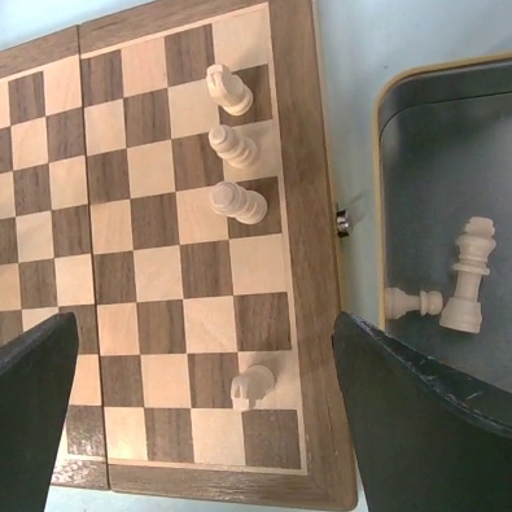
Prompt: Would cropping away the left half of the photo leave the part of the board at x=82, y=126 in it?
Response: no

Prompt: After spinning the image half a turn, is the board at x=82, y=126 on the left-hand side?
Response: no

